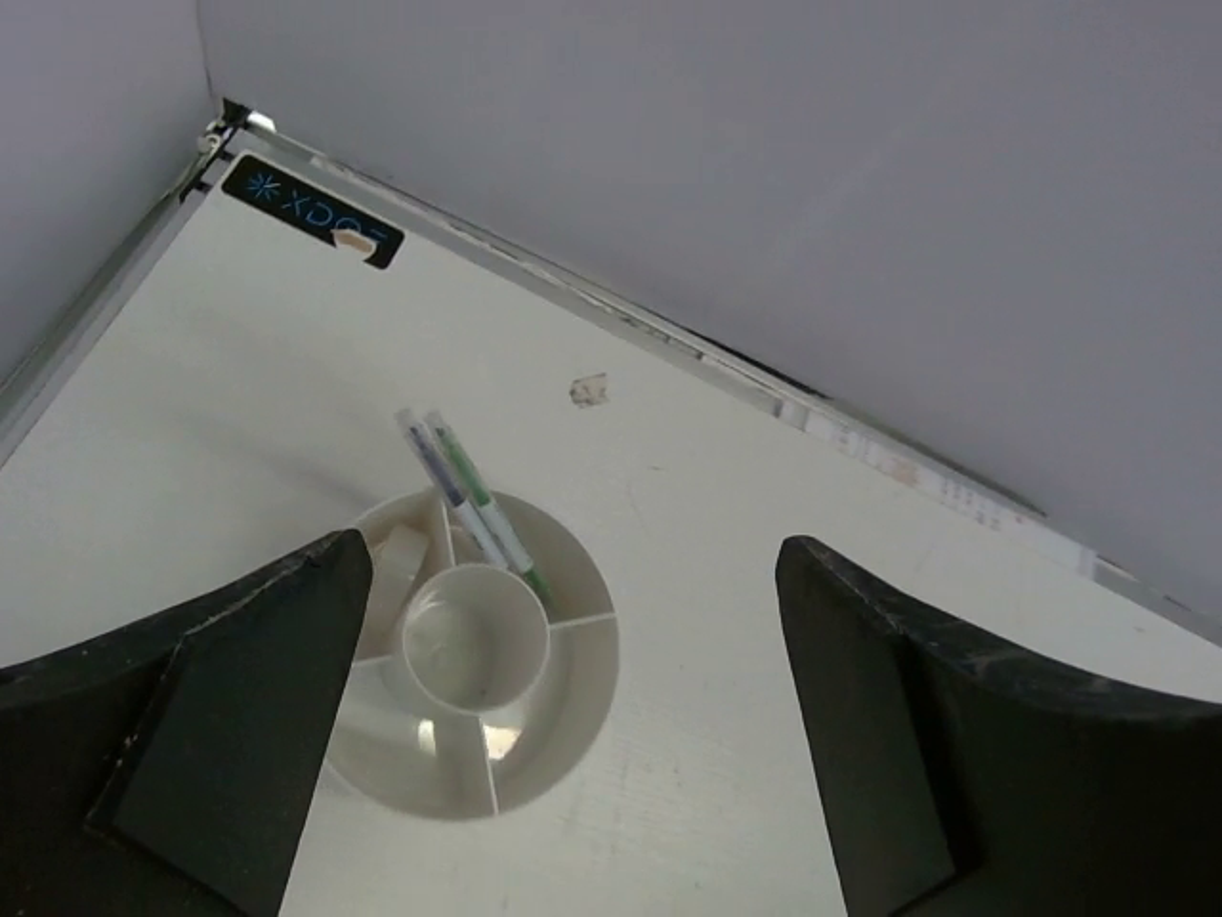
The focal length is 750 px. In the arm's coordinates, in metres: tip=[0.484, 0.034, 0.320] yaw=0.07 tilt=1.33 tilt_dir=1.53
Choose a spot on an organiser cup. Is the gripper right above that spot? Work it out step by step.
Organiser cup: pixel (573, 707)
Going straight down, the gripper lands at: (411, 678)
Gap right in the picture ≈ 0.087 m
Gap up in the picture ≈ -0.003 m
Picture right, in the arm's axes = (cos(yaw), sin(yaw)) = (cos(0.07), sin(0.07)) = (0.998, 0.070)
Picture up, in the arm's axes = (-sin(yaw), cos(yaw)) = (-0.070, 0.998)
Move = gap right · picture right + gap up · picture up = 0.087 · (0.998, 0.070) + (-0.003) · (-0.070, 0.998) = (0.087, 0.003) m
Goal = tip + move = (0.484, 0.034) + (0.087, 0.003) = (0.571, 0.037) m
Length of the move = √(0.087² + 0.003²) = 0.087 m
Lined up (within 0.02 m)? 0.087 ≥ 0.02, so no
